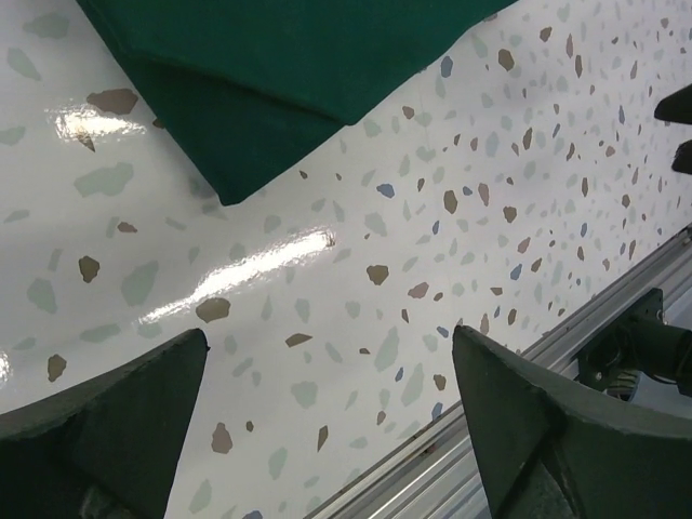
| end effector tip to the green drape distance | 10.8 centimetres |
